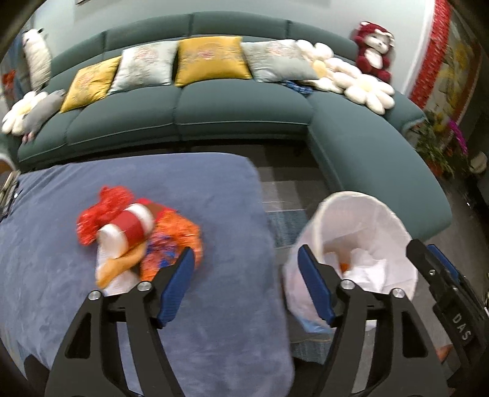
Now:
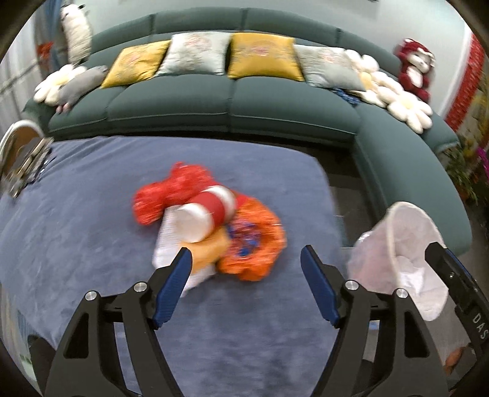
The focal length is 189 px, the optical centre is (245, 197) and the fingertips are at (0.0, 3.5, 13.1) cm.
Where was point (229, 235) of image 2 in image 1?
[148, 249]
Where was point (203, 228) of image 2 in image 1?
[118, 246]
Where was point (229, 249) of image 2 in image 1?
[148, 262]
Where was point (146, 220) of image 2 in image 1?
[87, 241]
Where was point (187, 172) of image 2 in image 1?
[110, 194]
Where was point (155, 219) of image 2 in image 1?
[92, 239]
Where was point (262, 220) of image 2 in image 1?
[177, 232]
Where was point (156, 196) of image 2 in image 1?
[91, 219]
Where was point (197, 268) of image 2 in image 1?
[123, 281]
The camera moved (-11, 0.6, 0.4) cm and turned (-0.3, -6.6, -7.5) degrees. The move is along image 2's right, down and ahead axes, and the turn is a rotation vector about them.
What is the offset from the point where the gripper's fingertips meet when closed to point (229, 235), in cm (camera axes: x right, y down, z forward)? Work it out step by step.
In image 1: (148, 249)
Lens distortion: too large to triangulate
Depth: about 28.6 cm
Right of the camera: about -2.3 cm
Down from the camera: about 5.9 cm
From the fingertips = (right, down, depth) - fingertips = (-2.3, 5.9, 28.6) - (0.0, 3.5, 13.1) = (-2.3, 2.4, 15.5) cm
Between the fingers? no
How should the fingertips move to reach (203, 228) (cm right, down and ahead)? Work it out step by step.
In image 1: (118, 246)
Lens distortion: too large to triangulate
Depth: about 24.1 cm
Right of the camera: about -5.5 cm
Down from the camera: about 4.0 cm
From the fingertips = (right, down, depth) - fingertips = (-5.5, 4.0, 24.1) - (0.0, 3.5, 13.1) = (-5.5, 0.5, 11.0) cm
Between the fingers? no
